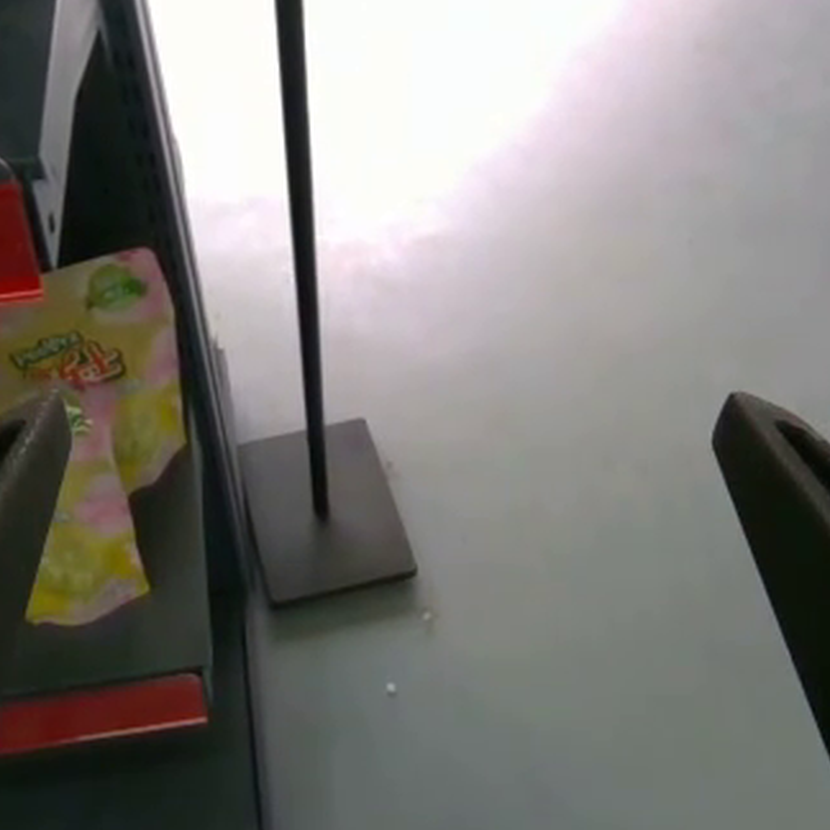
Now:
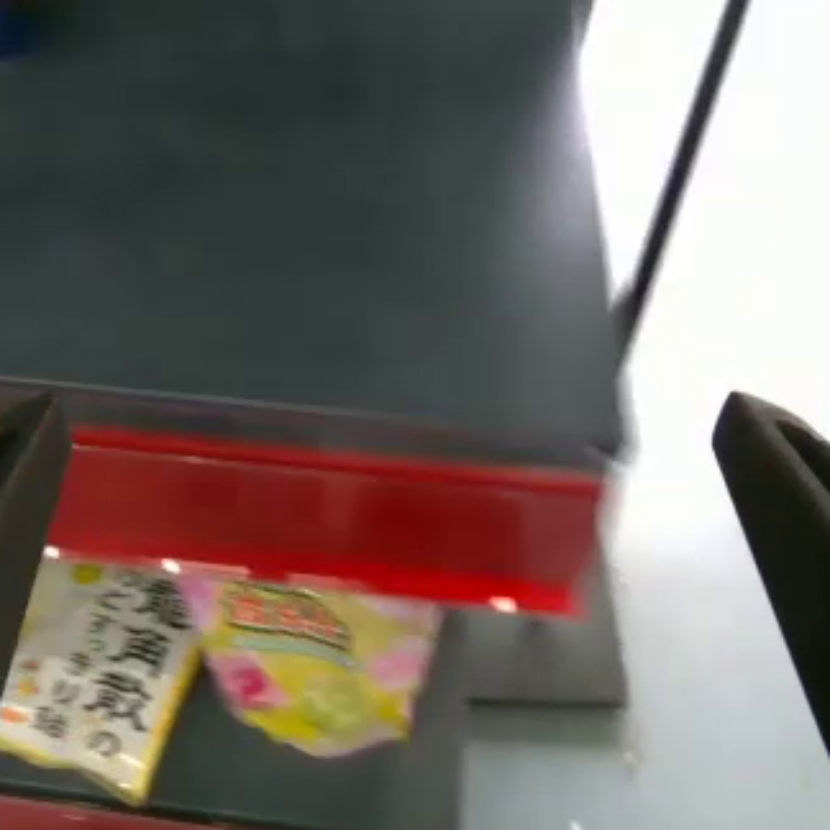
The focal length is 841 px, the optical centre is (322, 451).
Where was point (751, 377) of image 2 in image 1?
[481, 272]
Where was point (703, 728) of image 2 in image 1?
[485, 574]
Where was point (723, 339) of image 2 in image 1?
[453, 244]
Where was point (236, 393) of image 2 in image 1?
out of view
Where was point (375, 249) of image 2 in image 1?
out of view
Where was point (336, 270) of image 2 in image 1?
out of view
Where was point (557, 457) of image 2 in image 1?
out of view
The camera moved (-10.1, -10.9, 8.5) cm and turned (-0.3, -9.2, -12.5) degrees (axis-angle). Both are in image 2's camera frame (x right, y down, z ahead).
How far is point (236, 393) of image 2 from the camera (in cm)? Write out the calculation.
In image 1: out of view, so can't triangulate
Estimated depth ≈ 20.4 cm
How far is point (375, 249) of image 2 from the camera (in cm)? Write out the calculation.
In image 1: out of view, so can't triangulate
Estimated depth ≈ 23.8 cm
